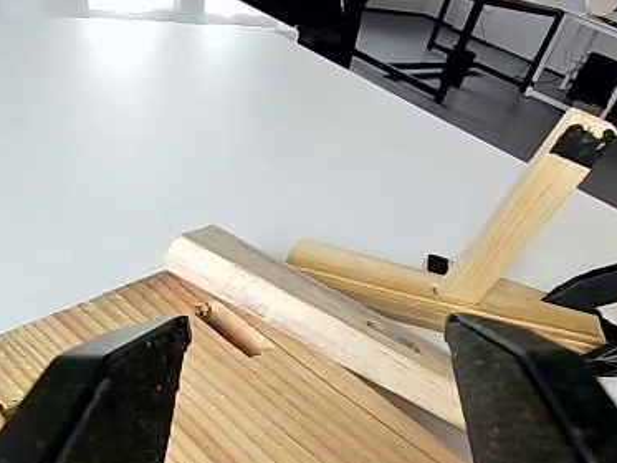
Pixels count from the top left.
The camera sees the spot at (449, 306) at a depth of 11 inches.
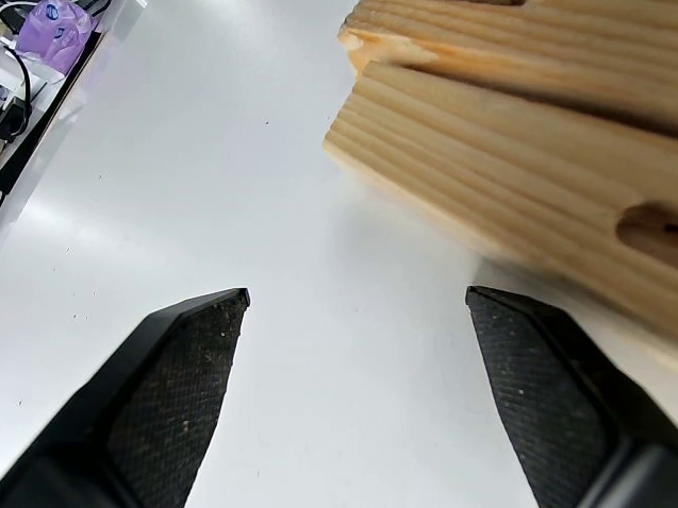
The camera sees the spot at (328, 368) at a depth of 4 inches.
